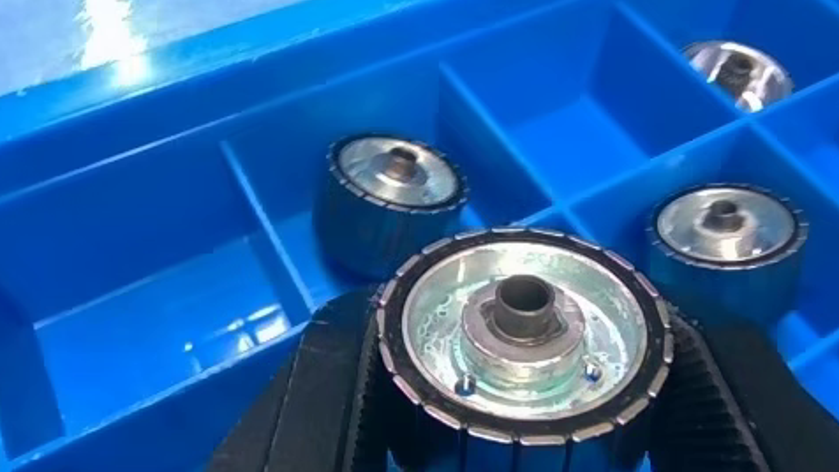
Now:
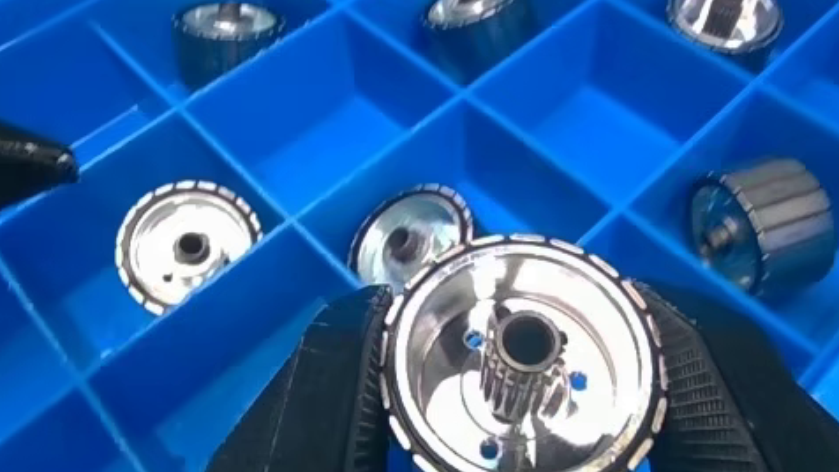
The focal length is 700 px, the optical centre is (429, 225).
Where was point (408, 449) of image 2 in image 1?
on the gripper
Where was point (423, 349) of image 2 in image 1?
moved
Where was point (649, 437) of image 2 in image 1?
on the gripper
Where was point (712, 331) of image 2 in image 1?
on the gripper
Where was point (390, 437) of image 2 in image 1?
on the gripper
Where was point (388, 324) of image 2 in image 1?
on the gripper
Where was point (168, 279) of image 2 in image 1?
out of view
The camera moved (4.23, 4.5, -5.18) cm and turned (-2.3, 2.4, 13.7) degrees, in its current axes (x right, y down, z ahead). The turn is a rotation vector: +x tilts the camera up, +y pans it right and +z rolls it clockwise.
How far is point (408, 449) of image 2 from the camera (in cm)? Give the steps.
In image 1: it moves with the camera, so can't triangulate
Depth ≈ 8.0 cm
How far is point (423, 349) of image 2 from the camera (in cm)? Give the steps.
In image 1: it moved, so can't triangulate
Depth ≈ 8.6 cm
